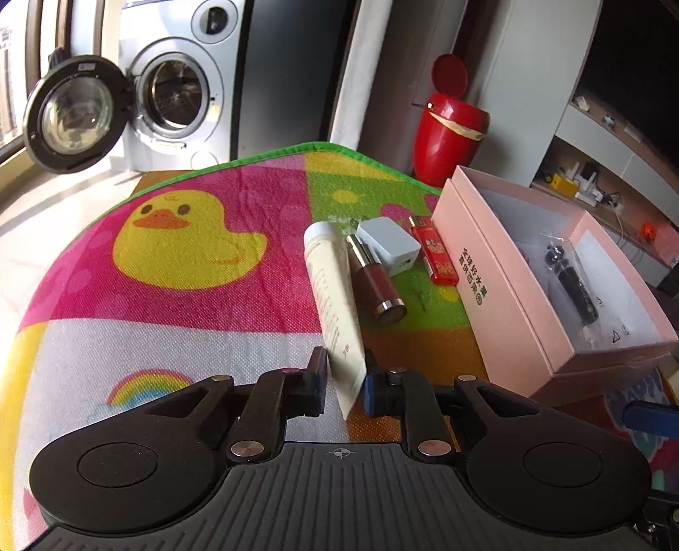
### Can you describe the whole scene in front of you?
My black gripper is at the bottom of the view, with a cream tube between its fingers, over a colourful mat printed with a yellow duck and a rainbow. Near the tube are a dark red and metallic cylinder, a small white case, a small red packet and an open pink box with a bagged black item inside. In the background are a front-loading washing machine with its door open, a red bin and some white cabinets.

### i need the depth for the cream plastic tube located at x=333, y=292
Report lengths in cm. Digits only.
15.8

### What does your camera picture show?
It shows my black gripper at a cream tube above a colourful duck-print mat, with small items and an open pink box nearby and an open washing machine in the background.

### quick q: the colourful duck-print mat located at x=182, y=271 under 40cm from the cam? True or false?
true

### The surface at x=376, y=15 and the colourful duck-print mat located at x=182, y=271: distance (cm)? Digits only.
99.7

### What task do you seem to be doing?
I seem to be picking up or placing a cream tube among the small items beside an open pink box.

